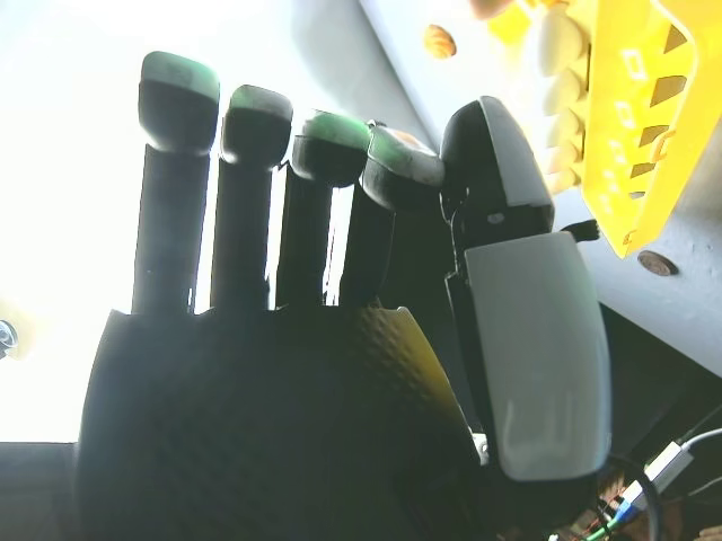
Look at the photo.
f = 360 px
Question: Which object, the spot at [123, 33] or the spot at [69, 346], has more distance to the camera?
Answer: the spot at [69, 346]

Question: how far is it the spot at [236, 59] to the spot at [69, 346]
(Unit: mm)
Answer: 428 mm

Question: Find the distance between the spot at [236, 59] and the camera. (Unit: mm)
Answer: 418 mm

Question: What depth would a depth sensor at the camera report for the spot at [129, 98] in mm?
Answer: 379 mm

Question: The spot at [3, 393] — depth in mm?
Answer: 440 mm

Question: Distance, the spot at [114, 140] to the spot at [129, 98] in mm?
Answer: 49 mm

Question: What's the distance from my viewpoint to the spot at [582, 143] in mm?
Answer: 341 mm

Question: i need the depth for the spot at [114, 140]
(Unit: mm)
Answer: 388 mm

